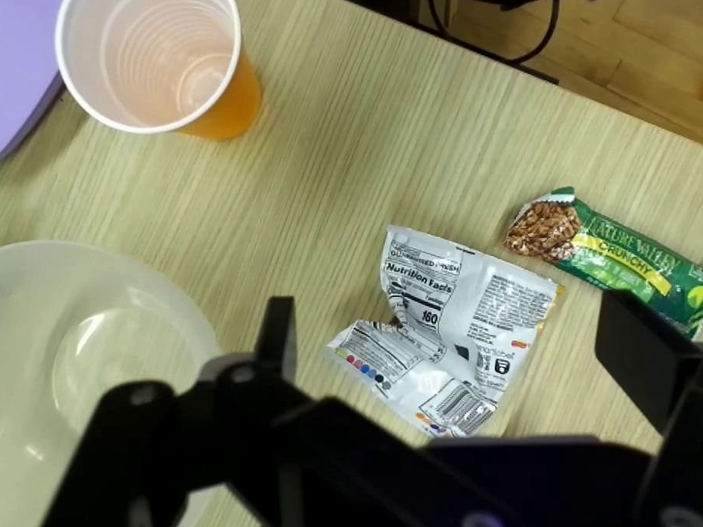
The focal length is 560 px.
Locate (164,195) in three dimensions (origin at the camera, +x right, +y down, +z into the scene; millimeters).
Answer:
(-131, -48, 392)

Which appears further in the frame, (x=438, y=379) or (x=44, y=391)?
(x=44, y=391)

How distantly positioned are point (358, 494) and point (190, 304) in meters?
0.275

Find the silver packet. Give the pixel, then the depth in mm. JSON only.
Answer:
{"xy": [453, 328], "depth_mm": 359}

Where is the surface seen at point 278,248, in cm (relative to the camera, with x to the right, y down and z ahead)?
(-5.1, -1.0, 38.7)

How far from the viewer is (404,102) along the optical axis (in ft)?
1.235

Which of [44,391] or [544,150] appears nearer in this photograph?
[544,150]

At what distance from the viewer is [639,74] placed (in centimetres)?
104.2

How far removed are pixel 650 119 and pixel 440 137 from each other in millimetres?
849

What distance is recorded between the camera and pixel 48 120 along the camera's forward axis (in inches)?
15.57

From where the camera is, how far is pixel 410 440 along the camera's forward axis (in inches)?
15.20

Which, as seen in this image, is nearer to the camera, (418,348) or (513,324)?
(418,348)

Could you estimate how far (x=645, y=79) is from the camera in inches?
41.01

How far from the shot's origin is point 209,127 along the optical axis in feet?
1.063

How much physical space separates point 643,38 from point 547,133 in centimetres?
84.8

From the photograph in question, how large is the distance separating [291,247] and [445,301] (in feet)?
0.364

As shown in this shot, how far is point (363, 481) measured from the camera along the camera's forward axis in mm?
78

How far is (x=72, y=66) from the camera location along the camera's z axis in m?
0.276
